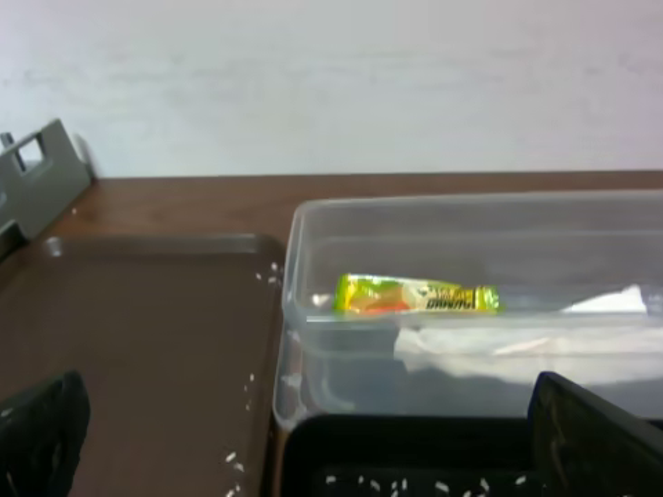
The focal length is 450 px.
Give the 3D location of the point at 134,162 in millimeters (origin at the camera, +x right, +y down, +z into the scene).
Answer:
(-278, -122, 613)

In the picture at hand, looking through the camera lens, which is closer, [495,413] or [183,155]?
[495,413]

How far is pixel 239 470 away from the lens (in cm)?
27.0

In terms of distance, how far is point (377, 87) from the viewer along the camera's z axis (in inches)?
21.84

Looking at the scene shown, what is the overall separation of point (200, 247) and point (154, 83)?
0.788 feet

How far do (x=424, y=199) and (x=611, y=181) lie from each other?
1.223 feet

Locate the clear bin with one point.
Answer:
(321, 276)

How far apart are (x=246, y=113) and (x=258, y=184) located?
92mm

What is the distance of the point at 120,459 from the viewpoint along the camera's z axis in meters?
0.275

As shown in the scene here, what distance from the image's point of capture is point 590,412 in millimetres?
81

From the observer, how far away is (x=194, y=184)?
23.63 inches

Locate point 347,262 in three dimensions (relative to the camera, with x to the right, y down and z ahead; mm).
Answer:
(12, 12, 367)

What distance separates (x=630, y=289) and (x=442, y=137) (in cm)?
30.2

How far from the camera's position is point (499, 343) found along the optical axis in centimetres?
30.4

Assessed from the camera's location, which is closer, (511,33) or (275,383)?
(275,383)

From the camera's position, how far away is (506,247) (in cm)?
37.5

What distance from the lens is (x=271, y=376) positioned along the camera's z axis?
330 mm

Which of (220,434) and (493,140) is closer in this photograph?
(220,434)
